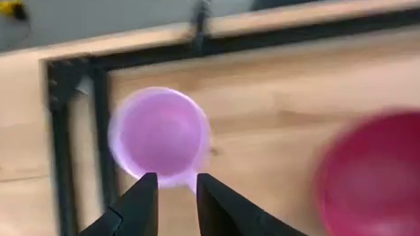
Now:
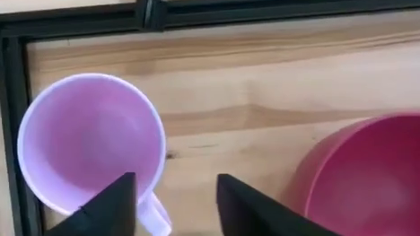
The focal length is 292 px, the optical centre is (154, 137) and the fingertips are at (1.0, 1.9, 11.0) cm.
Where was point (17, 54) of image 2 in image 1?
[103, 79]
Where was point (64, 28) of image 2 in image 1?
[135, 59]
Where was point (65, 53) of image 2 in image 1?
[136, 76]
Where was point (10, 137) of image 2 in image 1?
[98, 139]
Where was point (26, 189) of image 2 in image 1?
[110, 176]
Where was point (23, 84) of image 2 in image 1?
[107, 100]
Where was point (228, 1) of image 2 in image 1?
[256, 32]
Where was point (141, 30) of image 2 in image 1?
[190, 57]
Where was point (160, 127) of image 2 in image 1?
[207, 126]
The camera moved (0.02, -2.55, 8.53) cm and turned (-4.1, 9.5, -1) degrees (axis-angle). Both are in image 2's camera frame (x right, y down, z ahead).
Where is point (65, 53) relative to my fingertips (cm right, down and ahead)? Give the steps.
Match in image 1: (136, 76)
Lens distortion: small
Corrected for the turn = (136, 76) rotated by (4.1, -9.5, 1) degrees = (87, 51)
Shift in x = 87 − 65 = 22 px
Pixels from centre = 87 − 154 = -67 px
Depth = (focal length × move right − pixels from centre × move ahead) / shift = (292 × 0.02 − (-67) × 8.53) / 22 = (5.84 − (-571.51)) / 22 = 577.35 / 22 = 26.2 cm
Right of the camera ≈ -8.1 cm
Down from the camera ≈ -7.7 cm
From the fingertips = (right, down, depth) − fingertips = (-8.1, -7.7, 26.2) − (1.0, 1.9, 11.0) = (-9.1, -9.6, 15.2) cm
Would closing now pinch that exact spot? no
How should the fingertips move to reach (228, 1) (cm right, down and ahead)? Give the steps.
Match in image 1: (256, 32)
Lens distortion: small, but the parallax is too slight for a reliable depth
Estimated depth ≈ 24.9 cm
Right of the camera ≈ 6.4 cm
Down from the camera ≈ -11.8 cm
From the fingertips = (right, down, depth) − fingertips = (6.4, -11.8, 24.9) − (1.0, 1.9, 11.0) = (5.4, -13.7, 13.9) cm
Would closing now pinch that exact spot? no
